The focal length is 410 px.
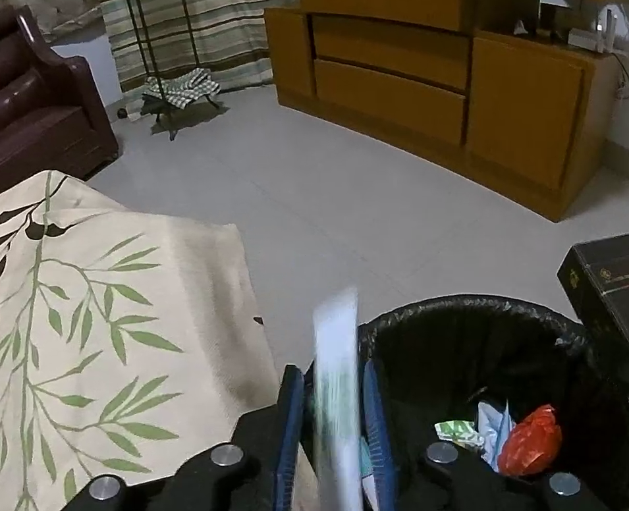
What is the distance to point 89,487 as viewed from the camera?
0.204 feet

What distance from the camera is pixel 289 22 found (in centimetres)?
142.8

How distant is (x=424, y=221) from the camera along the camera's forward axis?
3.653ft

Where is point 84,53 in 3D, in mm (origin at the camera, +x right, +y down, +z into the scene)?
(-1306, -1158, 1810)

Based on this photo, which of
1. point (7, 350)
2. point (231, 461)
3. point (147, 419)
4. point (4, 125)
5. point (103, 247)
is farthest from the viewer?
point (4, 125)

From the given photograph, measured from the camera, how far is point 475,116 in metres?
1.06

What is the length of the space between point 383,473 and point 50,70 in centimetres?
208.2

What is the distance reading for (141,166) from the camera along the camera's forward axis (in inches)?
63.86

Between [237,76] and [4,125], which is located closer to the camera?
[4,125]

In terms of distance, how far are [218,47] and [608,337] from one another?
2158 mm

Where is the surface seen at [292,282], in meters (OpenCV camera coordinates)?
(-0.054, 0.066, 1.010)

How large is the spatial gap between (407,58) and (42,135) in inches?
56.05

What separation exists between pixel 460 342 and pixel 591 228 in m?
1.01

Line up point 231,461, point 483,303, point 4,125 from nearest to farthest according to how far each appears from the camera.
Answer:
1. point 231,461
2. point 483,303
3. point 4,125

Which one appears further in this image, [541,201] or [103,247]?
[541,201]

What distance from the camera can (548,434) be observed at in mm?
241

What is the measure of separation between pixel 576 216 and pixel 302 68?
1176mm

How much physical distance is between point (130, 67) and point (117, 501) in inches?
92.09

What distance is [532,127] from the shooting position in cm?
93.0

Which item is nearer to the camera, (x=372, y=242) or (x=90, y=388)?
(x=90, y=388)

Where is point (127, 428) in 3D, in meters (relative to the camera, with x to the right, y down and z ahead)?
(-0.071, 0.064, 0.131)

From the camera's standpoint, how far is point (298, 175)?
4.485 feet

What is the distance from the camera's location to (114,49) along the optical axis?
72.13 inches
